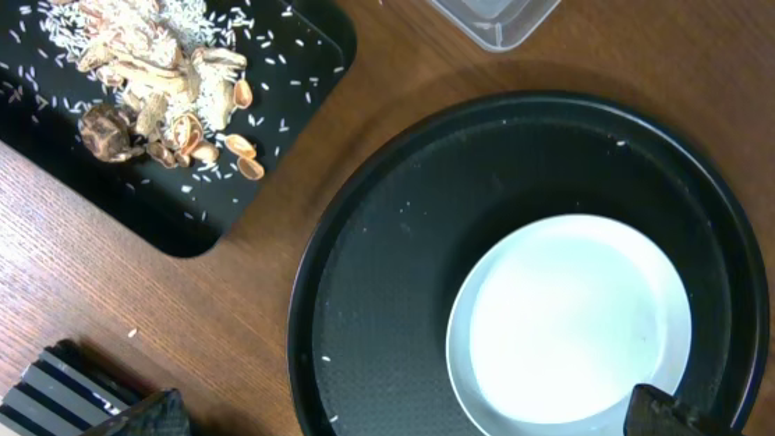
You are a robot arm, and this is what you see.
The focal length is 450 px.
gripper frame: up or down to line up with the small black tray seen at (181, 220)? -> Move down.
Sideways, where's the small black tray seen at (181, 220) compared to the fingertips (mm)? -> 161 mm left or so.
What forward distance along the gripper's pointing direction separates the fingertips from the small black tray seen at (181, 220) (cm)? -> 22.2 cm more.
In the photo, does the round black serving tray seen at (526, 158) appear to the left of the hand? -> No
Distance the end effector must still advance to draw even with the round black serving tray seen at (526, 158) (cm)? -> 25.9 cm.
